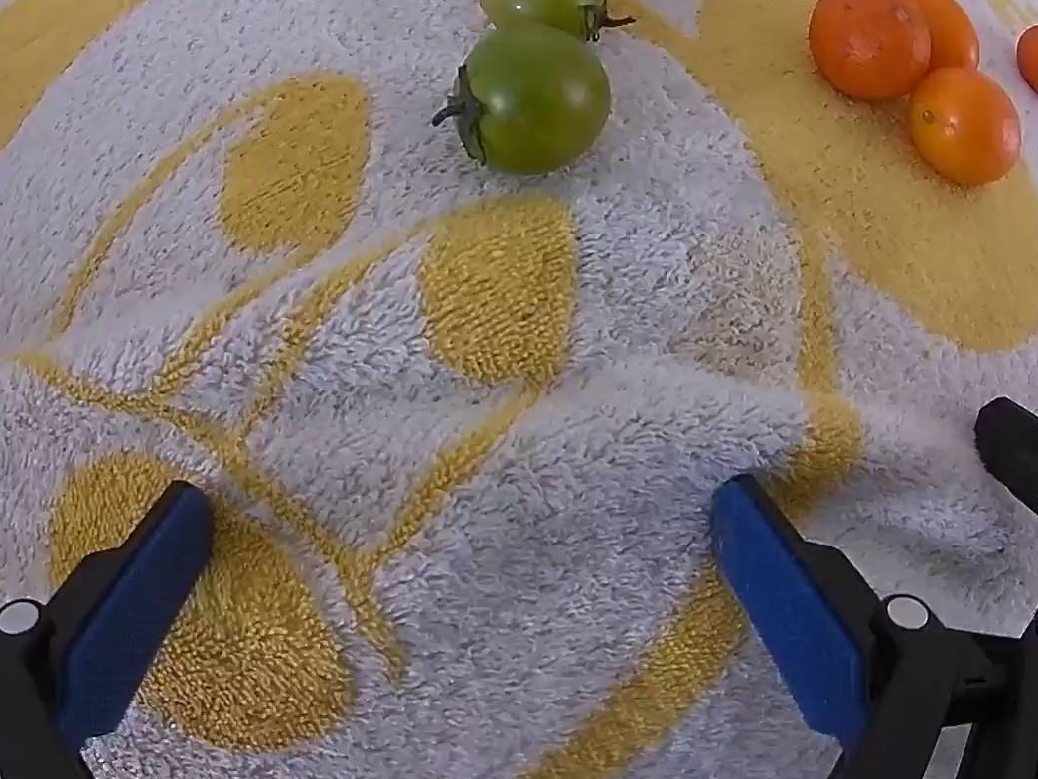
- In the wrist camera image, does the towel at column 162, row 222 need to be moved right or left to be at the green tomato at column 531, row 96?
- Right
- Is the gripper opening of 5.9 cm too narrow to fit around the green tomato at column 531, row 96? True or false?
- False
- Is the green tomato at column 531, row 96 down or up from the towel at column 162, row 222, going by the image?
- Up
